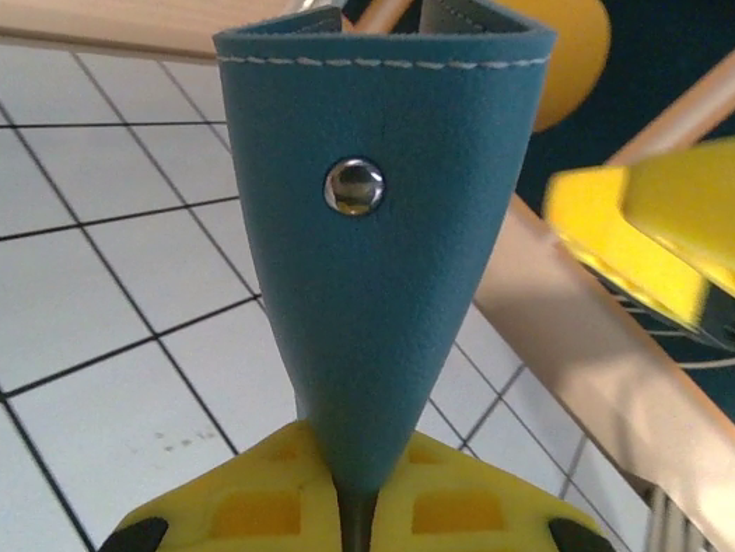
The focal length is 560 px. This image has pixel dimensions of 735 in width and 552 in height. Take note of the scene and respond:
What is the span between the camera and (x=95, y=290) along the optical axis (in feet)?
1.161

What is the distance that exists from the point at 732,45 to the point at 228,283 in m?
0.526

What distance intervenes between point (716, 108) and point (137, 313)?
1.874 ft

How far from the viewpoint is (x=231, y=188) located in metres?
0.516

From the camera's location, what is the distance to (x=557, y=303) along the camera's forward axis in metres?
0.682

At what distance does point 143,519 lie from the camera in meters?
0.063

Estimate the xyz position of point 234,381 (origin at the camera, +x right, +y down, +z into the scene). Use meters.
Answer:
(-0.092, 0.073, 0.380)

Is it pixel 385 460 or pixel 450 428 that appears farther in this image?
pixel 450 428

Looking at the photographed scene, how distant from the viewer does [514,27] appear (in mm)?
65

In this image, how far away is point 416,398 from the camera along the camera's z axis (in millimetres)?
72

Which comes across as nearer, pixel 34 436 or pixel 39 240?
pixel 34 436

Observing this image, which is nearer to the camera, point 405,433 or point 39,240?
point 405,433

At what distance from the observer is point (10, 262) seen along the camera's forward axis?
327 millimetres

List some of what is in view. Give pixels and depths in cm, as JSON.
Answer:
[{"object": "card holder", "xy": [381, 241], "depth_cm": 6.2}]

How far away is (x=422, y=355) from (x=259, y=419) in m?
0.327

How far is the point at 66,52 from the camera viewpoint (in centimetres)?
48.6

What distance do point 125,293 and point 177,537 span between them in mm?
340

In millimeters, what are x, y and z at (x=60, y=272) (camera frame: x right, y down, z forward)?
(-199, -2, 346)
